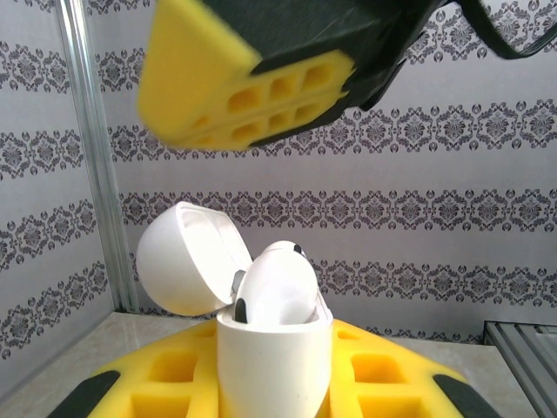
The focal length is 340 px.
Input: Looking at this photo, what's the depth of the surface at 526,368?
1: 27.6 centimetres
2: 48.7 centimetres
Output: 2
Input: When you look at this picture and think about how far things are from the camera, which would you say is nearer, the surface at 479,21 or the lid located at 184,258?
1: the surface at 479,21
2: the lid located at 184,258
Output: 2
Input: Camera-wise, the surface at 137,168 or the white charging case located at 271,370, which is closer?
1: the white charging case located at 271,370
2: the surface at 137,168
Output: 1
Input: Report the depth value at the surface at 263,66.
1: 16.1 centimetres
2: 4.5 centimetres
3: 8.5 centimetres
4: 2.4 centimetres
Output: 3
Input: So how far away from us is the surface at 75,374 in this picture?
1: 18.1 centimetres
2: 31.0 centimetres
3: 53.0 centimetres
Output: 3
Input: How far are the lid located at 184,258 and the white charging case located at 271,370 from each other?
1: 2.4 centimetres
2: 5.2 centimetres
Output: 1
